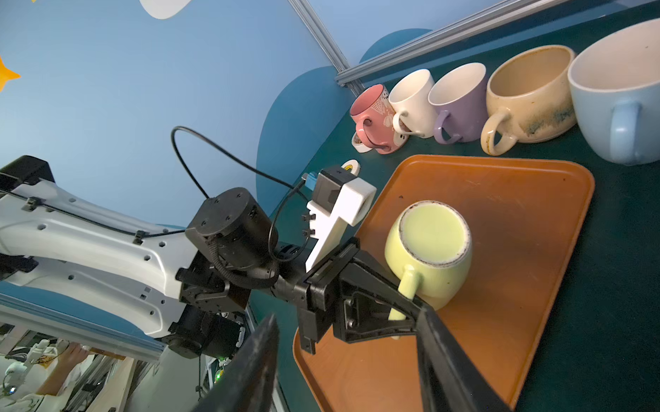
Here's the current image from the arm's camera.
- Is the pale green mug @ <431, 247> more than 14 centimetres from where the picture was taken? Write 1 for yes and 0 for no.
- 1
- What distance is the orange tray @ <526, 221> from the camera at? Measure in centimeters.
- Its depth is about 27.3 centimetres.
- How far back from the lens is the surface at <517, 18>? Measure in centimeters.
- The camera is 40.8 centimetres from the surface at <517, 18>.
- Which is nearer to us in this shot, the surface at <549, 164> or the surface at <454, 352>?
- the surface at <454, 352>
